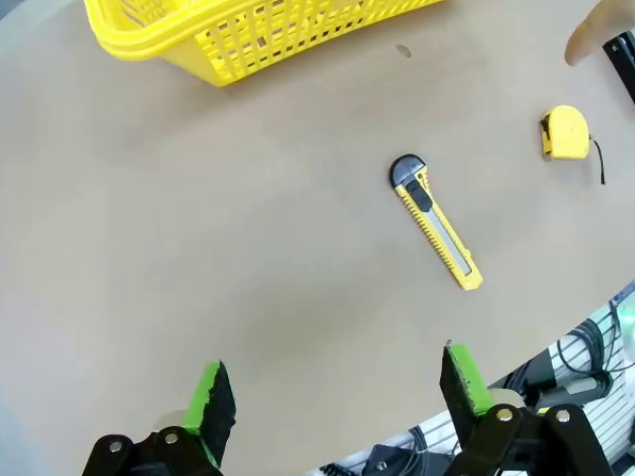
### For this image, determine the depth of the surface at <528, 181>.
36.0 cm

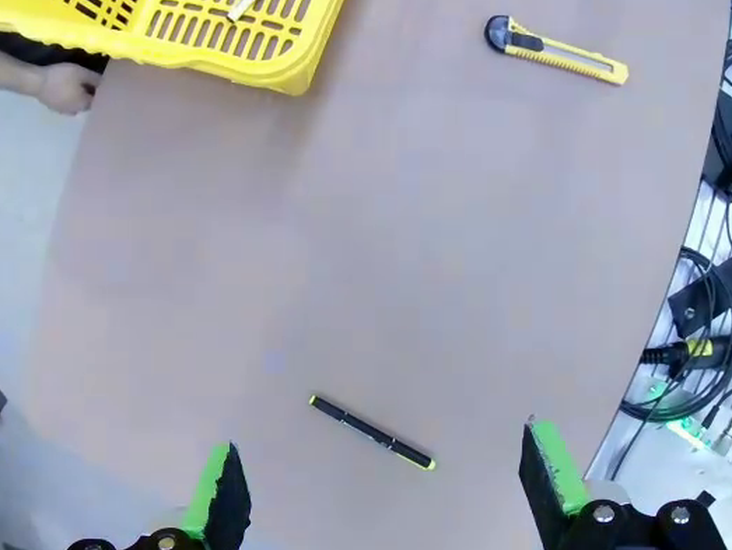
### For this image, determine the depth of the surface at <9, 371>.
136.1 cm

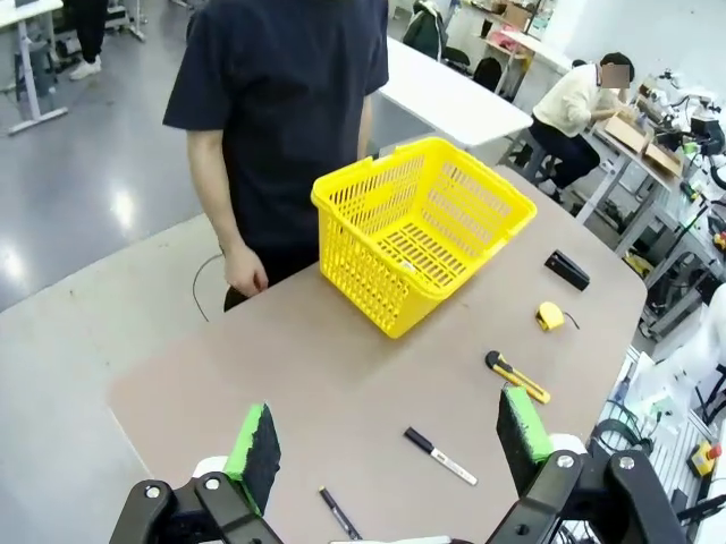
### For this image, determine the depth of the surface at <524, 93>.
373.3 cm

